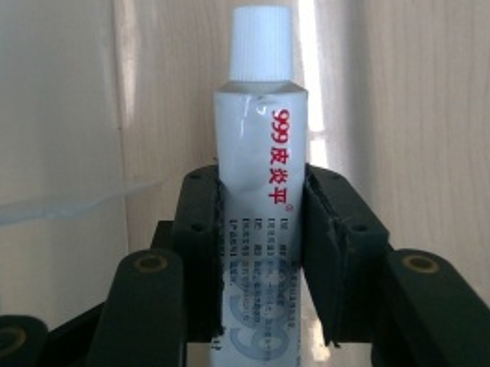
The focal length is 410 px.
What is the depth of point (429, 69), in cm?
15.6
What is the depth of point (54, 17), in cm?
15.4
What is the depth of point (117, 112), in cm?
15.6
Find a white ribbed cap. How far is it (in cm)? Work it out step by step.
Location: (260, 63)
Endpoints: (261, 6), (261, 80)
Apparent size = 80 - 6 = 74 px
Physical size ≈ 1.6 cm
Depth = focal length * physical size / apparent size = 410 * 1.6 / 74 = 8.9 cm
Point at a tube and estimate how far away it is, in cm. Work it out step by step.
Location: (260, 101)
Endpoints: (225, 200), (299, 202)
Apparent size = sqrt((299 - 225)^2 + (202 - 200)^2) = 74 px
Physical size ≈ 1.7 cm
Depth = focal length * physical size / apparent size = 410 * 1.7 / 74 = 9.4 cm
